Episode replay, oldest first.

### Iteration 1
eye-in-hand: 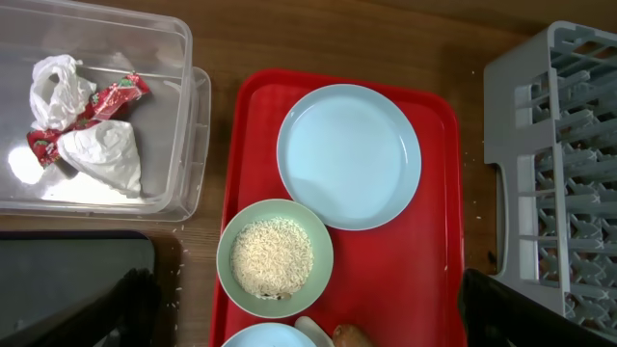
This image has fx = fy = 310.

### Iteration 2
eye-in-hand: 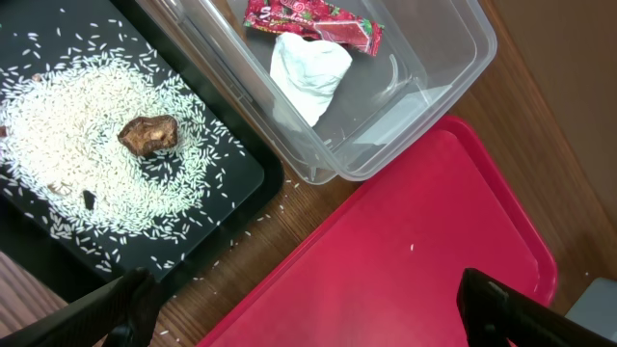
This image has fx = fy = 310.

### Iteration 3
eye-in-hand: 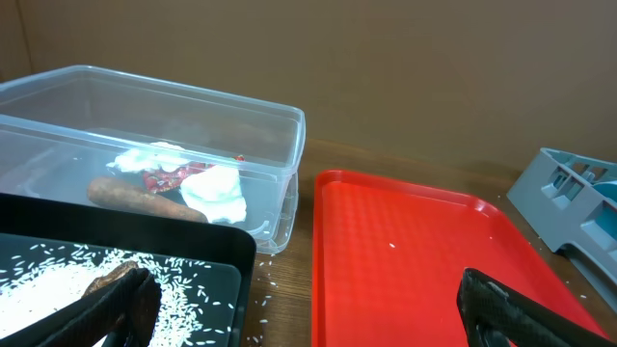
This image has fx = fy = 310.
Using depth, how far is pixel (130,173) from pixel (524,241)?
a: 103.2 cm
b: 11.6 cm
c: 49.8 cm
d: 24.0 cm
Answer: c
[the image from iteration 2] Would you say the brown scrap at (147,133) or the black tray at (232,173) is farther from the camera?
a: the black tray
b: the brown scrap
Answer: a
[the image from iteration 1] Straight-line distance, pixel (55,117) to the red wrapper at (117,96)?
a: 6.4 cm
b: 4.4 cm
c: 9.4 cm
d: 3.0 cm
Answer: a
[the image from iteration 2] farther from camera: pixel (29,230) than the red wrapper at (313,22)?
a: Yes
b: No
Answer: b
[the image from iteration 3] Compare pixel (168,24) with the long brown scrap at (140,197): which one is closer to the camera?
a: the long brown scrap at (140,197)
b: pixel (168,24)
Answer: a
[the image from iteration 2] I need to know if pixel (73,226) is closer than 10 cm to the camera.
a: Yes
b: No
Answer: b
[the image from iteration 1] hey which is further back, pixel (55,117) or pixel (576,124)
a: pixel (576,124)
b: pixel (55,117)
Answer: a
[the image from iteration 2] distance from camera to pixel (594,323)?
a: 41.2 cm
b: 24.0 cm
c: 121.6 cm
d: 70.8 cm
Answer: a
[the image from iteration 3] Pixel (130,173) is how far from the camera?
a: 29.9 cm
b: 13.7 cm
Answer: a
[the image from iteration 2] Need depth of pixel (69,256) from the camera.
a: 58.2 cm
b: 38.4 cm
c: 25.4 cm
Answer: c
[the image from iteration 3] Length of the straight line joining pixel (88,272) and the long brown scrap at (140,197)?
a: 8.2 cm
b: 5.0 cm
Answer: a
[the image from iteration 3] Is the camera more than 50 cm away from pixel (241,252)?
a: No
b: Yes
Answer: a
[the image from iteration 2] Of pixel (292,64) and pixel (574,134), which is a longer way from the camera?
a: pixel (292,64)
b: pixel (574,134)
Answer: b
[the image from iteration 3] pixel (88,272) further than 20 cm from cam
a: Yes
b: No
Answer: a
